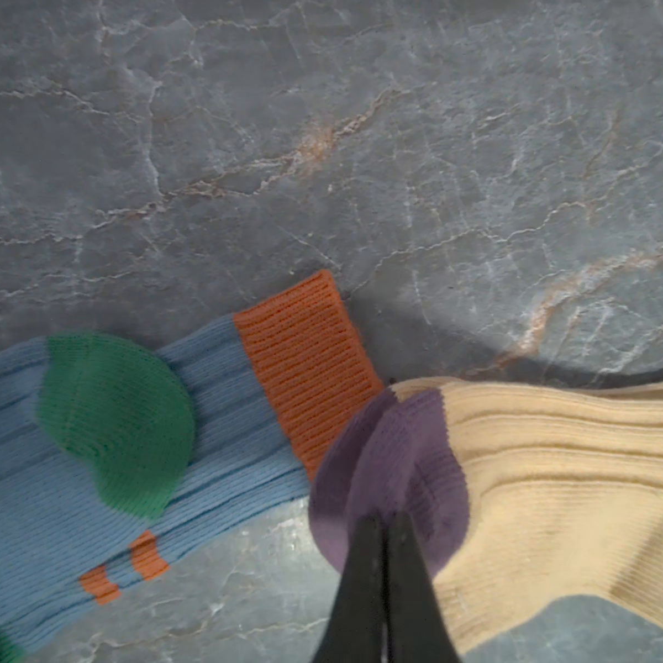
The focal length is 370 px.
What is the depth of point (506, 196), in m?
0.154
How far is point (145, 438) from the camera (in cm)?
13.3
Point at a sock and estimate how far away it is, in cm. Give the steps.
Location: (6, 484)
Edges: (21, 344), (148, 574)
Apparent span = sqrt((148 - 21)**2 + (574 - 344)**2) = 263 px
Real span ~ 9.1 cm
Depth = focal length * real span / apparent span = 370 * 9.1 / 263 = 12.8 cm
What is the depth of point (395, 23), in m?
0.146
